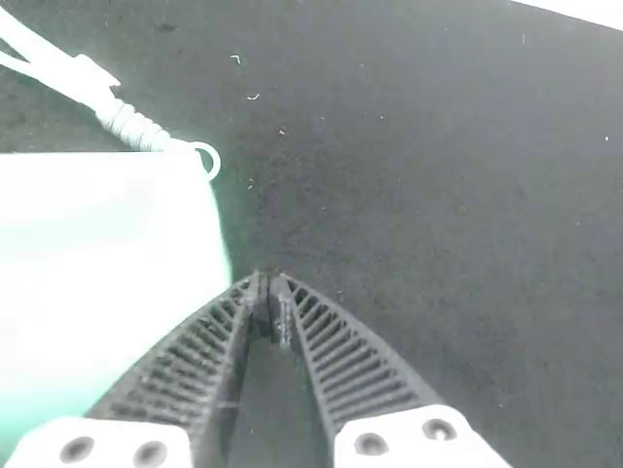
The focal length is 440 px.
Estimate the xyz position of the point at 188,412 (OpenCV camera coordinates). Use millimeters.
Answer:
(-25, 34, 84)

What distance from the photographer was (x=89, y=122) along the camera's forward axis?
223 mm

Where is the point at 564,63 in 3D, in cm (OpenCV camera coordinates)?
(19.8, -13.9, 35.9)

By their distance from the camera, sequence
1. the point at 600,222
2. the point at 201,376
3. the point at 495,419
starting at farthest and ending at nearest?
the point at 600,222 → the point at 495,419 → the point at 201,376

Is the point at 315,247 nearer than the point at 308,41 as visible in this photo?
Yes

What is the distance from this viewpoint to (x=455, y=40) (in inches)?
13.37

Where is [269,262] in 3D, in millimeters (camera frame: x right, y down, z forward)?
(-24, 13, 207)

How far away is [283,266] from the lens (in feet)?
0.679

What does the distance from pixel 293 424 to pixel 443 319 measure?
87 mm

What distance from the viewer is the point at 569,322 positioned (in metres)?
0.228

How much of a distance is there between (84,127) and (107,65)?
0.047 metres

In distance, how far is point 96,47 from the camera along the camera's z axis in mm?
252

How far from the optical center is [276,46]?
0.288 metres

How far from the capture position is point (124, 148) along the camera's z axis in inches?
8.65

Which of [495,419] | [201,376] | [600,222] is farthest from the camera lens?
[600,222]

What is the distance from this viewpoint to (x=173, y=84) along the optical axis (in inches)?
9.86

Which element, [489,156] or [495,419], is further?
[489,156]

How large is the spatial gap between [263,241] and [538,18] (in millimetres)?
345

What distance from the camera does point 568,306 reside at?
0.764 feet

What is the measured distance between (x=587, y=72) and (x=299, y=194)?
28.7 centimetres

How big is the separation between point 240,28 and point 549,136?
0.727 ft

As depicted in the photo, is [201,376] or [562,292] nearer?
[201,376]

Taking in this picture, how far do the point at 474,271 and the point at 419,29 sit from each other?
0.671 feet
